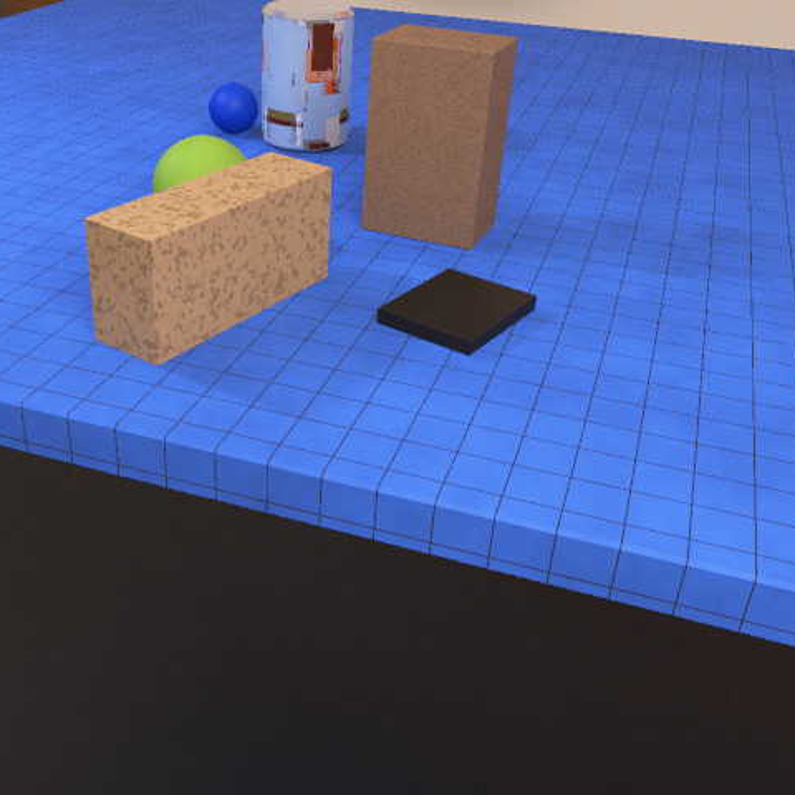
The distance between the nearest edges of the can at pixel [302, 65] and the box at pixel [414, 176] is 12.8 cm.
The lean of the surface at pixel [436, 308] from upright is 90°.
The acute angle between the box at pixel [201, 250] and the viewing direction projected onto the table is 30°.
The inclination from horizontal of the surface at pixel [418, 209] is 90°.
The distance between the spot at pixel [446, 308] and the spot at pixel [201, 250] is 14.3 cm.
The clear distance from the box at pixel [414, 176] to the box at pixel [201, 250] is 8.0 cm.
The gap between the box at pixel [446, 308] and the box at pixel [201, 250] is 5.8 cm.
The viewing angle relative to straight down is 60°.
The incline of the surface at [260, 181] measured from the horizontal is 0°.
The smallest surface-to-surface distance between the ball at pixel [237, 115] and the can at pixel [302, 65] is 0.7 cm.
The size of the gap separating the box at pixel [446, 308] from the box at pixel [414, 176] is 5.6 cm.
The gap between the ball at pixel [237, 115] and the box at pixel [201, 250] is 25.9 cm.
